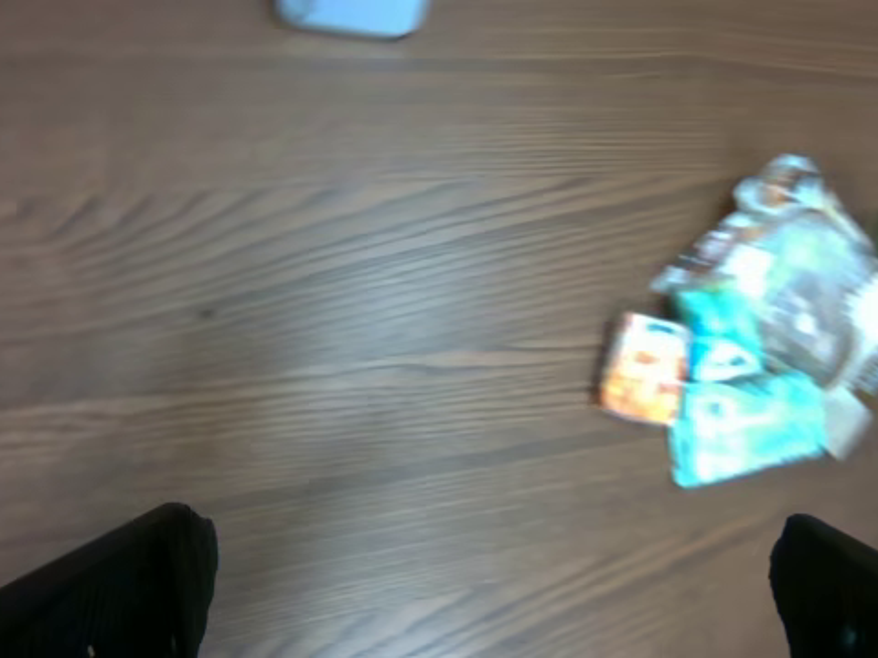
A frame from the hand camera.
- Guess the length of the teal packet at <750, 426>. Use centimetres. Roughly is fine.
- ~12 centimetres
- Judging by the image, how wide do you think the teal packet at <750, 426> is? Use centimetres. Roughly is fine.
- ~7 centimetres
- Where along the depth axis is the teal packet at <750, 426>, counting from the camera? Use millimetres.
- ~452 millimetres
